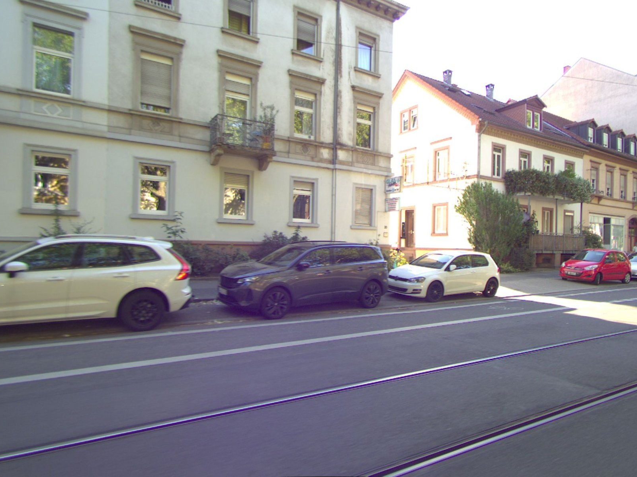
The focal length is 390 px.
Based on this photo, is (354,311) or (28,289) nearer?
(28,289)

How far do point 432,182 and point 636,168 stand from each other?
24.3m

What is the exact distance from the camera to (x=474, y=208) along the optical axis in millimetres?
20330

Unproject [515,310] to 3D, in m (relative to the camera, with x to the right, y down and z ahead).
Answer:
(4.65, 1.62, 9.09)

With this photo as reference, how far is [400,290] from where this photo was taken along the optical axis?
1162 cm

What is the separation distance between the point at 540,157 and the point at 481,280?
17.1 metres

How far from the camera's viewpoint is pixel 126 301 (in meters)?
7.11

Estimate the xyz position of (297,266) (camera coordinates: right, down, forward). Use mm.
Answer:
(-485, 622, 9088)

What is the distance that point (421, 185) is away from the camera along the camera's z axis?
1005 inches

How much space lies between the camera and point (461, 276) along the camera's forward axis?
40.1 ft

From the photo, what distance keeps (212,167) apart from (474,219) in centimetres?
1469

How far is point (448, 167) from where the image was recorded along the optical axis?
23.6 m

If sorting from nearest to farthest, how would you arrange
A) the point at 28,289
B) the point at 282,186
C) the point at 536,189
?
the point at 28,289 < the point at 282,186 < the point at 536,189

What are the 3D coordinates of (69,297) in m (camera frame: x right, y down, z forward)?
(-4.19, 0.96, 6.73)

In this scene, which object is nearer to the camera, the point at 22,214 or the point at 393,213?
the point at 22,214

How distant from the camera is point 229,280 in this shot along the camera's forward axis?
28.8 ft

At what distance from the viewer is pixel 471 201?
20.4 meters

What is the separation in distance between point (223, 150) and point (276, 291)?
785 cm

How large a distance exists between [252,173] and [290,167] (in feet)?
5.53

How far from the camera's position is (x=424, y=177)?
2097cm

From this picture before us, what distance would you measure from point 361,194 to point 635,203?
28.9m

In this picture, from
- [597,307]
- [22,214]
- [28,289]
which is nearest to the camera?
[28,289]

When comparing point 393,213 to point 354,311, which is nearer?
point 354,311
